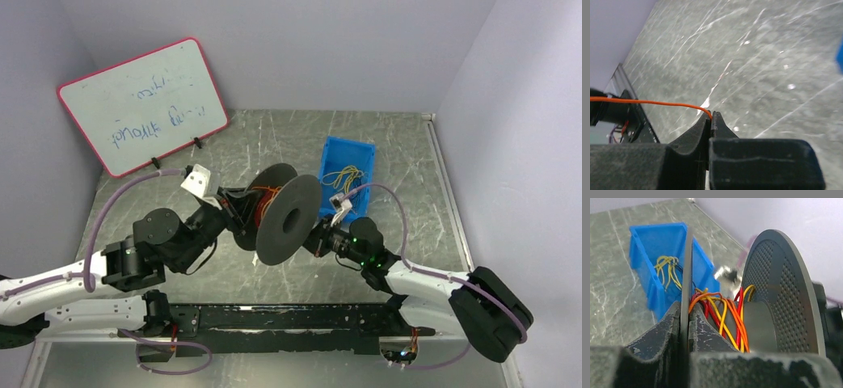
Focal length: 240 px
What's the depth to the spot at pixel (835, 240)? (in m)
About 0.683 metres
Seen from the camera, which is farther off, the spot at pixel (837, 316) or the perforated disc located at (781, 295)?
The spot at pixel (837, 316)
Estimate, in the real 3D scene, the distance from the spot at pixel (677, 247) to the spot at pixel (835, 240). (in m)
About 0.446 metres
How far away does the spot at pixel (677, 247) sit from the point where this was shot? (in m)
About 0.669 metres
